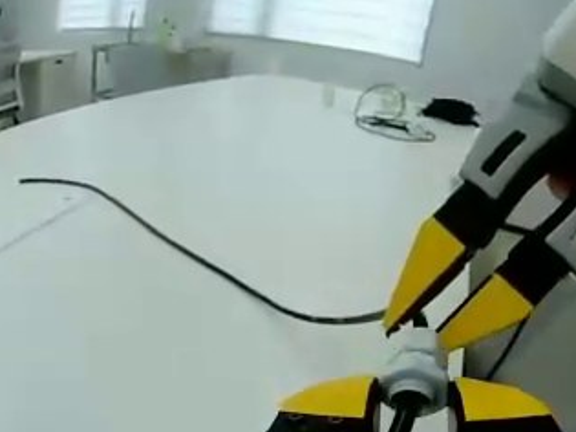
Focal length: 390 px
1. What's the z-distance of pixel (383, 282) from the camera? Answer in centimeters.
45.4 centimeters
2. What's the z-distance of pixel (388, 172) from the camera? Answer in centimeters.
81.3 centimeters
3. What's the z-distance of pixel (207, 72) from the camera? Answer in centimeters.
278.2 centimeters
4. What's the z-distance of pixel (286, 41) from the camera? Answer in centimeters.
257.3 centimeters
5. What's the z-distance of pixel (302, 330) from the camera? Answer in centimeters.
37.3 centimeters
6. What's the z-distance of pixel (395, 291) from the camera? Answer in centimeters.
15.2 centimeters
